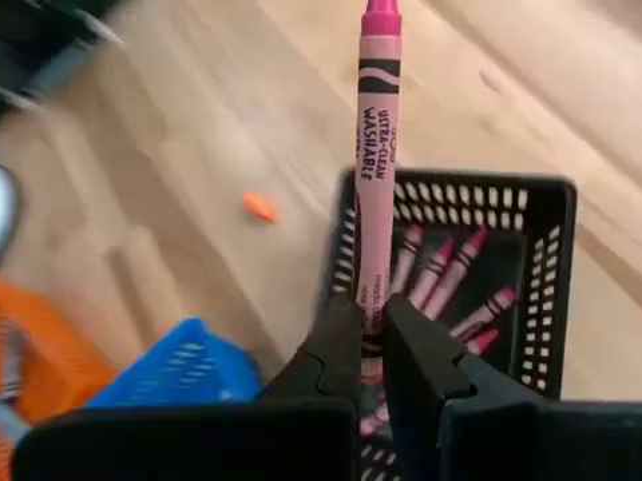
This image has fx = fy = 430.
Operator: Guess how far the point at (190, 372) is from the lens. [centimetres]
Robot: Close to 27.3 centimetres.
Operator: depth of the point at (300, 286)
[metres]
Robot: The point at (300, 286) sits about 0.282 metres away.
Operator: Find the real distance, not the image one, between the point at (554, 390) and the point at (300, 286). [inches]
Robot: I get 6.2 inches.
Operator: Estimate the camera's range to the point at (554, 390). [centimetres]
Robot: Approximately 17.4 centimetres.
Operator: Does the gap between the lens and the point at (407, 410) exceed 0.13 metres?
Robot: No.
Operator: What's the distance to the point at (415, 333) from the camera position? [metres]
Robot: Depth: 0.081 metres.
